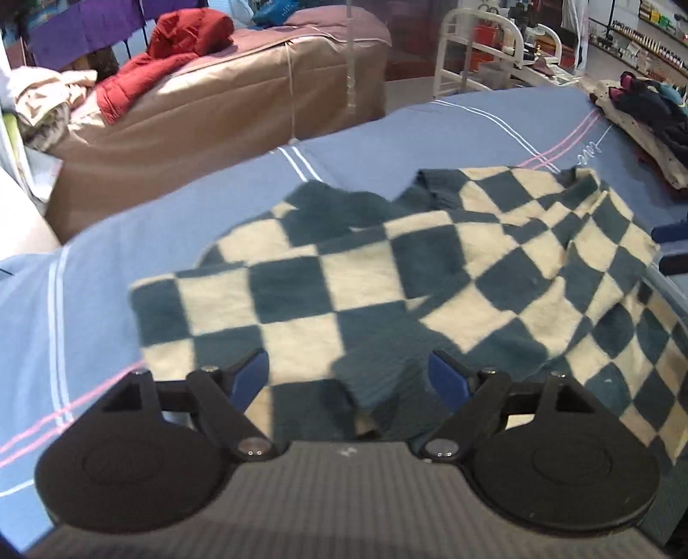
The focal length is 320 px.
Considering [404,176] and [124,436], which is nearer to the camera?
[124,436]

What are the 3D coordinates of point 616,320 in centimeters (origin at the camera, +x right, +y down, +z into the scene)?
(24.3, 4.0, 20.8)

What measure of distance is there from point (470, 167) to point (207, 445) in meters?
0.36

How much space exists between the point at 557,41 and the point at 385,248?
1.33 meters

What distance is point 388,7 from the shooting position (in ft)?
8.20

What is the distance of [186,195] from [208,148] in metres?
0.66

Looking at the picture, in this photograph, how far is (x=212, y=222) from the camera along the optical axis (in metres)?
0.28

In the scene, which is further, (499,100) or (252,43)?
(252,43)

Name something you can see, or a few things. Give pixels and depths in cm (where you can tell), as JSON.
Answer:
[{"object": "blue striped bed sheet", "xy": [365, 141], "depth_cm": 35.6}, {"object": "dark teal cuff", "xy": [378, 386]}, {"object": "teal-and-cream checked sweater", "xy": [386, 284], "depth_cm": 21.6}]

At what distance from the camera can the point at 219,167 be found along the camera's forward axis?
903 mm

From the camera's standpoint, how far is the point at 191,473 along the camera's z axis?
48mm

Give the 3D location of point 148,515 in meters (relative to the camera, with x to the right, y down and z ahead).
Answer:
(-0.034, 0.041, 0.035)

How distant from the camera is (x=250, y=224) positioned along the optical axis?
25.2cm

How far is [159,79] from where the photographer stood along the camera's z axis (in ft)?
2.15

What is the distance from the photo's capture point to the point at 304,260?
8.77 inches

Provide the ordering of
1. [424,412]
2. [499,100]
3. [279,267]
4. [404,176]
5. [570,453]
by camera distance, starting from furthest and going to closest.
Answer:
[499,100]
[404,176]
[279,267]
[424,412]
[570,453]

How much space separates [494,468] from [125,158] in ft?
3.29

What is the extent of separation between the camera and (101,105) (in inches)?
23.45
